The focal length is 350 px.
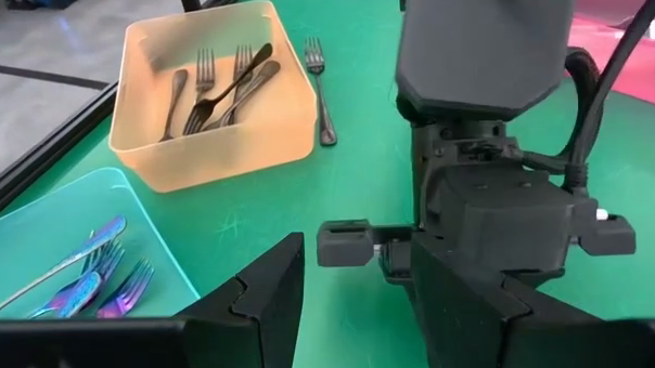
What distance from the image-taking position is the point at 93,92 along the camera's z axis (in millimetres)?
1892

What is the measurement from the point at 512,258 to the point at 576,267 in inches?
6.80

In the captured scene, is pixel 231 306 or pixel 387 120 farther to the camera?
pixel 387 120

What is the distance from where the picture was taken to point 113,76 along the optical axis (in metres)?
1.986

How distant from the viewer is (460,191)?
17.4 cm

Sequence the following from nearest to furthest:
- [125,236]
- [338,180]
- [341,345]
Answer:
[341,345], [125,236], [338,180]

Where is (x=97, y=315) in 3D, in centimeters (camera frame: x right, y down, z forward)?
(-17.2, 9.8, 25.7)

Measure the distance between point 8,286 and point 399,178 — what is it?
340 mm

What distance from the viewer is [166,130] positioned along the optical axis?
391mm

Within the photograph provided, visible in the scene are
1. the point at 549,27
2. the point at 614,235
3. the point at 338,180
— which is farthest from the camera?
the point at 338,180

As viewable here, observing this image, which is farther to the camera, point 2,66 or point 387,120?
point 2,66

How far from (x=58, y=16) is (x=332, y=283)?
3294mm

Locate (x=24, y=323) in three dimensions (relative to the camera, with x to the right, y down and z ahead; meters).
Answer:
(-0.031, 0.014, 0.035)

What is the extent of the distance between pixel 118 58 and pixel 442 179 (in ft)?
8.044

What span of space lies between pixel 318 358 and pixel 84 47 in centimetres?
271.6

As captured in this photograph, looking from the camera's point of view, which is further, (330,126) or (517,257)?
(330,126)

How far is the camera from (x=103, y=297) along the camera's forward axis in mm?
266

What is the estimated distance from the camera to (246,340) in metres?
0.053

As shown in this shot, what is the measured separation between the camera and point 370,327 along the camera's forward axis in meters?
0.254

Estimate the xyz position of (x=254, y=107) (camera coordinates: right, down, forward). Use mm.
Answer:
(-88, -92, 423)

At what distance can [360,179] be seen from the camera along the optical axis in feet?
1.132

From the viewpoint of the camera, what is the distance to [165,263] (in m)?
0.286

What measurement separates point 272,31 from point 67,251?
35.6 cm
